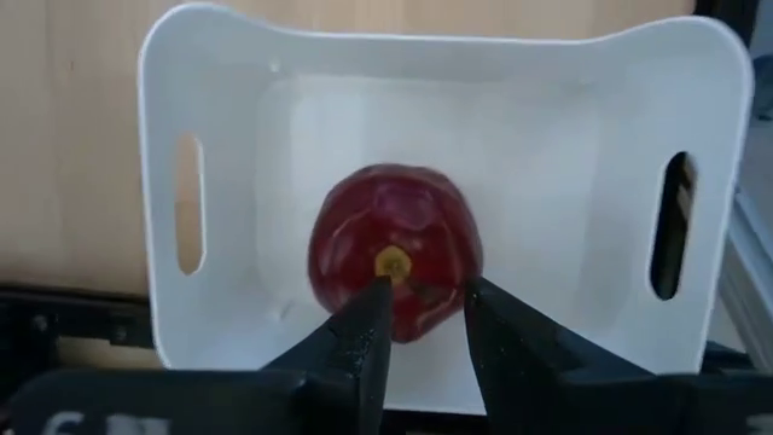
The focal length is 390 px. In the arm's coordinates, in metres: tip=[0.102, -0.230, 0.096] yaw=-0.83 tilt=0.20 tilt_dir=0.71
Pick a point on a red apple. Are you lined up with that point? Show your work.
Red apple: at (395, 251)
Where the gripper would land: (418, 265)
Gap right in the image ≈ -0.008 m
Gap up in the image ≈ 0.005 m
Image right, in the arm's axes = (cos(yaw), sin(yaw)) = (cos(-0.83), sin(-0.83)) = (0.675, -0.738)
Image up, in the arm's axes = (-sin(yaw), cos(yaw)) = (0.738, 0.675)
Move = gap right · image right + gap up · image up = -0.008 · (0.675, -0.738) + 0.005 · (0.738, 0.675) = (-0.002, 0.009) m
New position = tip + move = (0.102, -0.230) + (-0.002, 0.009) = (0.100, -0.221) m
Length of the move = √((-0.002)² + 0.009²) = 0.009 m
Lined up (within 0.02 m)? 0.009 < 0.02, so yes
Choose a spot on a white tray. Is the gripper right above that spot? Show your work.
White tray: at (242, 73)
Where the gripper would land: (418, 265)
Gap right in the image ≈ -0.081 m
Gap up in the image ≈ 0.078 m
Image right, in the arm's axes = (cos(yaw), sin(yaw)) = (cos(-0.83), sin(-0.83)) = (0.675, -0.738)
Image up, in the arm's axes = (-sin(yaw), cos(yaw)) = (0.738, 0.675)
Move = gap right · image right + gap up · image up = -0.081 · (0.675, -0.738) + 0.078 · (0.738, 0.675) = (0.003, 0.112) m
New position = tip + move = (0.102, -0.230) + (0.003, 0.112) = (0.105, -0.118) m
Length of the move = √(0.003² + 0.112²) = 0.112 m
Lined up (within 0.02 m)? 0.112 ≥ 0.02, so no
